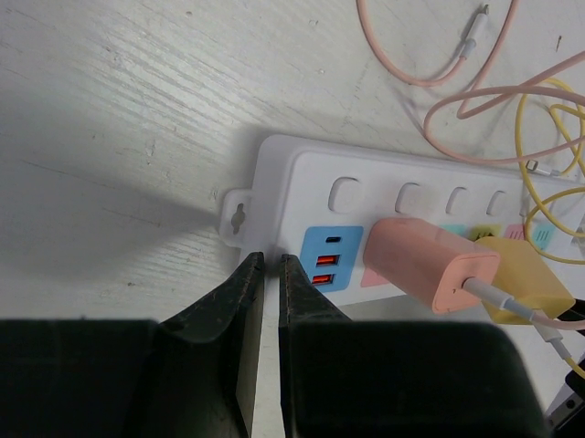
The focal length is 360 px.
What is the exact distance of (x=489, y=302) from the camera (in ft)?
0.48

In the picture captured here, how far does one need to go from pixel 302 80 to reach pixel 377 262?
90 millimetres

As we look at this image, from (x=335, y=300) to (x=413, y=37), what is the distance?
0.14 m

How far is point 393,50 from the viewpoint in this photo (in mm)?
176

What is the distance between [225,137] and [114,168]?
0.04m

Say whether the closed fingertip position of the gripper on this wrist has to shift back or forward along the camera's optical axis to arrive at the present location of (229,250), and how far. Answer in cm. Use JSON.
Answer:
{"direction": "forward", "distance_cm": 2.2}

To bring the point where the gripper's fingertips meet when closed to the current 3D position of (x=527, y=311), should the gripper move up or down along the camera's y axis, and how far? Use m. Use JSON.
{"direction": "down", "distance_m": 0.018}

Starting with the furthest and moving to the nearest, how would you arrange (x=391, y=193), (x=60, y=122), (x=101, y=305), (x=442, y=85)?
1. (x=442, y=85)
2. (x=391, y=193)
3. (x=101, y=305)
4. (x=60, y=122)

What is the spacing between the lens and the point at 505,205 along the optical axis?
0.751 ft

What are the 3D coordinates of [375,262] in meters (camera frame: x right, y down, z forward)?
(0.043, 0.019, 0.172)

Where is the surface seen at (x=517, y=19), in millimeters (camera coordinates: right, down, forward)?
(139, -121, 212)

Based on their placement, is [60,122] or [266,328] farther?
[266,328]

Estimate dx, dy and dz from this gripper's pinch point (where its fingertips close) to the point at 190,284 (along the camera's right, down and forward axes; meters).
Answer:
(-0.039, 0.012, 0.018)

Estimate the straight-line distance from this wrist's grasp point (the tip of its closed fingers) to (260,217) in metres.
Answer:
0.02

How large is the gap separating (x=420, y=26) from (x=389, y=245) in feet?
0.37

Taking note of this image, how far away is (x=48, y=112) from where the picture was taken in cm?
11.7

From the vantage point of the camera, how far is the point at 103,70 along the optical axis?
0.392 feet

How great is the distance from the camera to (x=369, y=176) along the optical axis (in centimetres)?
16.0

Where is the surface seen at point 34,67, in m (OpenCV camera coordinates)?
(-0.078, -0.048, 0.111)

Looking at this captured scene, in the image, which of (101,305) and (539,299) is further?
(539,299)

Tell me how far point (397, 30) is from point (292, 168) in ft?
0.31

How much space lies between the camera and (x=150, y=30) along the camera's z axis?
122mm

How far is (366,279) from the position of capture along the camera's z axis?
18.5cm

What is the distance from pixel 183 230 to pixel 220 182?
2.6cm

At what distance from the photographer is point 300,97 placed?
0.16 meters

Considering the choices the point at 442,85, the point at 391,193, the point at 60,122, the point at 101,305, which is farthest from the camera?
the point at 442,85

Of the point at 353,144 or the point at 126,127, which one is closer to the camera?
the point at 126,127
